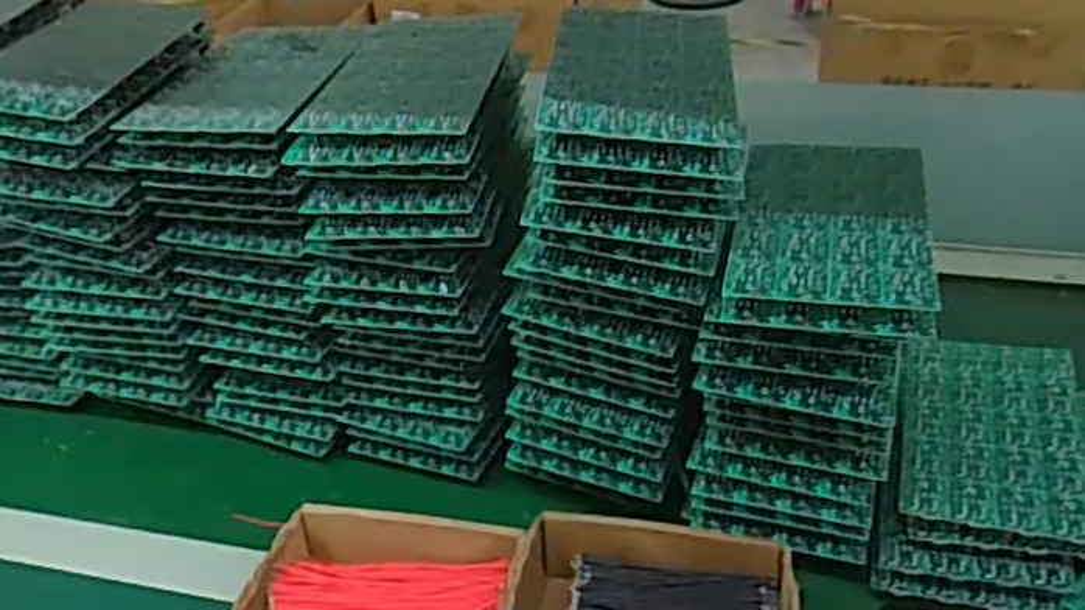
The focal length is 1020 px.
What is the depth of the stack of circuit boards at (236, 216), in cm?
72.9
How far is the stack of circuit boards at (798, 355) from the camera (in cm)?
62.9
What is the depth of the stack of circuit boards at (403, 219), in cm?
70.2
